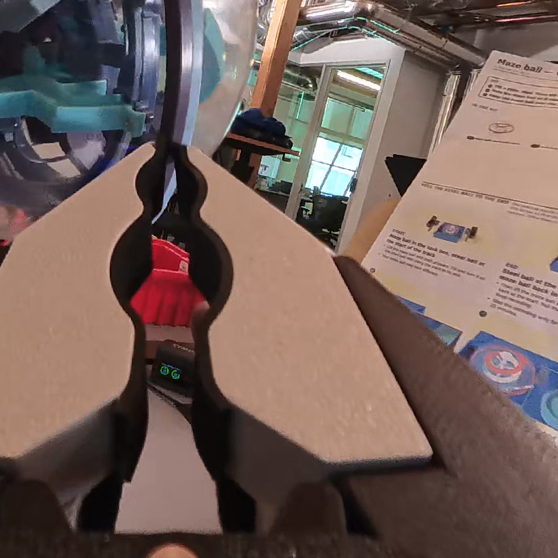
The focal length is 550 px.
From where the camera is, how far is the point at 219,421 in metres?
0.076

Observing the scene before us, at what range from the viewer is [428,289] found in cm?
62.4

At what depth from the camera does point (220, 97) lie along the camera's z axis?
15.5 cm

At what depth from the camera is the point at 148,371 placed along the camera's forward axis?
2.781ft

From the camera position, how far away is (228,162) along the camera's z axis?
12.649 ft

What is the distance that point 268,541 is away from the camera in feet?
0.189

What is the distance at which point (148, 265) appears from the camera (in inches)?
4.27
